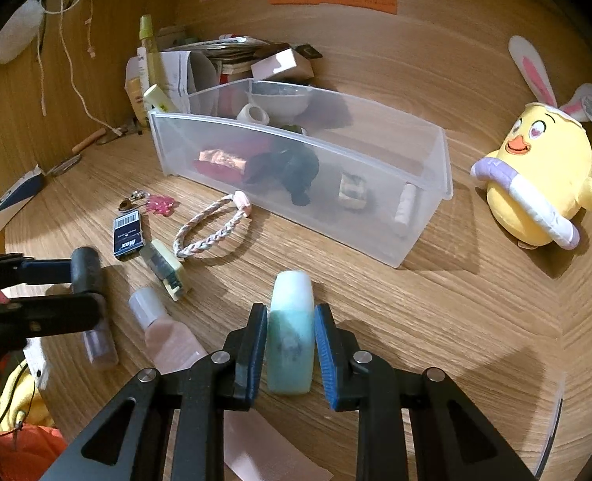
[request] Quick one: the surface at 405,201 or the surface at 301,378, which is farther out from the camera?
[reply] the surface at 405,201
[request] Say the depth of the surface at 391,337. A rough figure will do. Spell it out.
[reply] five inches
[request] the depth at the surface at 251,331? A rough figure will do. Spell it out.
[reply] four inches
